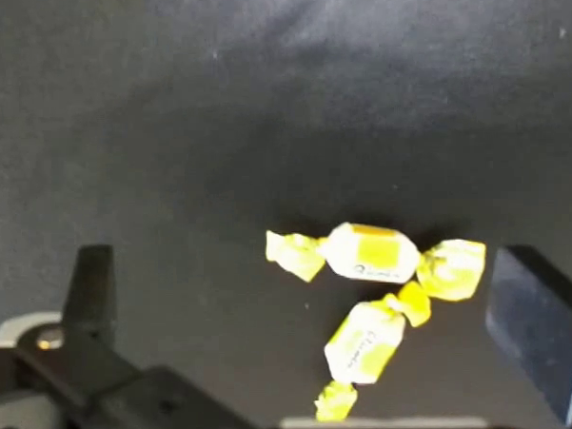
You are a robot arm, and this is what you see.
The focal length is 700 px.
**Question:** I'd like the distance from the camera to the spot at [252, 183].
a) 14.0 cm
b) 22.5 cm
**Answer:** b

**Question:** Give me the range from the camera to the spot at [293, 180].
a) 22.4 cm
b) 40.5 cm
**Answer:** a

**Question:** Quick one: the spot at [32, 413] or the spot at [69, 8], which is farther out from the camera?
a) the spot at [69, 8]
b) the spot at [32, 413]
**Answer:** a

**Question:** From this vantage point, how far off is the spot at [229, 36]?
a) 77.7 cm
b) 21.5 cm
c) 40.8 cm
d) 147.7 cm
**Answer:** b

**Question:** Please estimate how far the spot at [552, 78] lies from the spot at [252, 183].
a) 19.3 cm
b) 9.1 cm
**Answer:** b

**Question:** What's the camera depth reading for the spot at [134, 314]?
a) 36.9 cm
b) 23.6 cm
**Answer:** b

